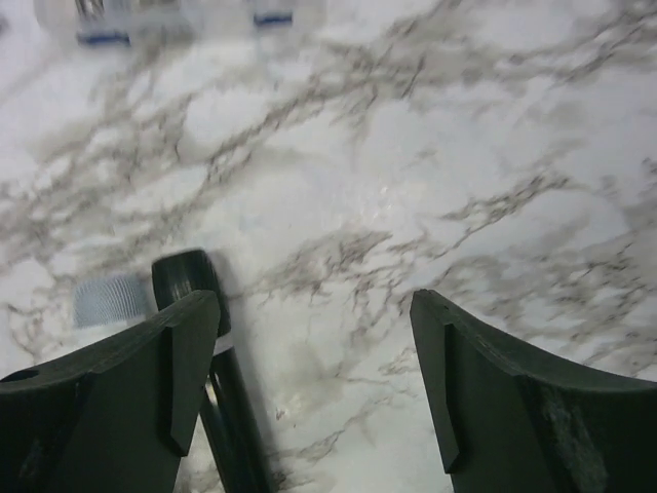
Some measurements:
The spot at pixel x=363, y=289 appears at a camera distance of 11.7 inches.
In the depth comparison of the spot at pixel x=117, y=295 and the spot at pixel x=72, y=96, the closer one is the spot at pixel x=117, y=295.
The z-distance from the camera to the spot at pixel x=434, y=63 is 12.1 inches.
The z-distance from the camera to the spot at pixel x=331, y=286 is 11.7 inches.
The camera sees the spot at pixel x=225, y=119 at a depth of 12.0 inches.
